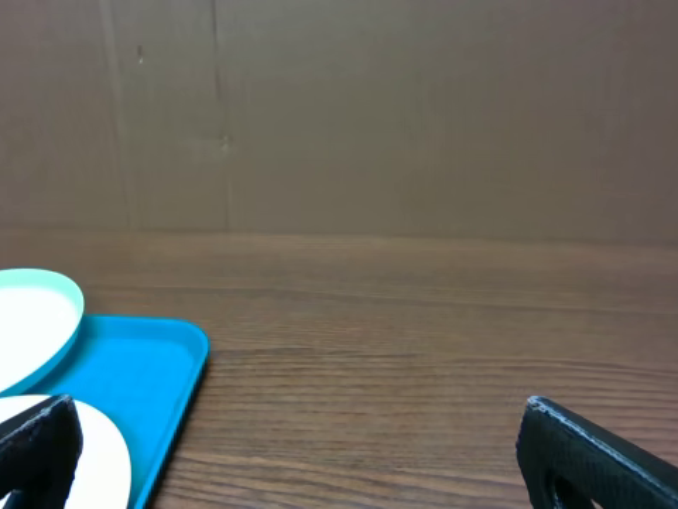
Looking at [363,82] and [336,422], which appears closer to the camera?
[336,422]

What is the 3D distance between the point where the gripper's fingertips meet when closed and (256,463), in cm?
23.1

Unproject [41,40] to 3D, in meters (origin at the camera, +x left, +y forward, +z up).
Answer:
(0.367, 0.530, 0.265)

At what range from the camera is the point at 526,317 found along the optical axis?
0.463 metres

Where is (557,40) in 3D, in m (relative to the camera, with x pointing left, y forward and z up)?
(-0.238, 0.521, 0.235)

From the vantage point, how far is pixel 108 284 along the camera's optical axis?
0.494m

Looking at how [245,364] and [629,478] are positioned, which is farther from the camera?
[245,364]

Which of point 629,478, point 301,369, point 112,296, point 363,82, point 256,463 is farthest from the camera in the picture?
point 363,82

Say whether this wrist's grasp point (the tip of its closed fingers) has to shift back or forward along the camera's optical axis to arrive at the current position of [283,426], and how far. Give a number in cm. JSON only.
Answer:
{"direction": "forward", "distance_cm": 23.2}

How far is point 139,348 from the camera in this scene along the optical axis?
391 mm

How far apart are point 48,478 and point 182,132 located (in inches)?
21.77

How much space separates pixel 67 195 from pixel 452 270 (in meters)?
0.532

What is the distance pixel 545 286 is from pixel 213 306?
14.06 inches

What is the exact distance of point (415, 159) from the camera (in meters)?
0.582

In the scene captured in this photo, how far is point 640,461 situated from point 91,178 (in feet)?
2.208

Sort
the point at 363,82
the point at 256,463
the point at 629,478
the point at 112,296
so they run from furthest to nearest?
the point at 363,82
the point at 112,296
the point at 256,463
the point at 629,478

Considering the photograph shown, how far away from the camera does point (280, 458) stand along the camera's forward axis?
0.301 meters

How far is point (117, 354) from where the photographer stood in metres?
0.381

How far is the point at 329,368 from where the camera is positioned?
384 mm

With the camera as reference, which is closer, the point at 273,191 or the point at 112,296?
the point at 112,296

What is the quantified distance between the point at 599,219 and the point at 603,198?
0.028 meters

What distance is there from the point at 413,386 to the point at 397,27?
15.29 inches

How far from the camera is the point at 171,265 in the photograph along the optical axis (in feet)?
1.771

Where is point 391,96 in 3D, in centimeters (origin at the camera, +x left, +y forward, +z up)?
(-6.2, 55.0, 18.7)

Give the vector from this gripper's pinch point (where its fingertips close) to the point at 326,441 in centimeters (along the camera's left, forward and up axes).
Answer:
(0.0, 22.1, -9.4)

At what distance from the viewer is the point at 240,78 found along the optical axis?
54.5 cm

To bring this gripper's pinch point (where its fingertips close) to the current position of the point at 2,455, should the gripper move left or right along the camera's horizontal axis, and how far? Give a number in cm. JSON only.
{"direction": "left", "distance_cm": 4.4}
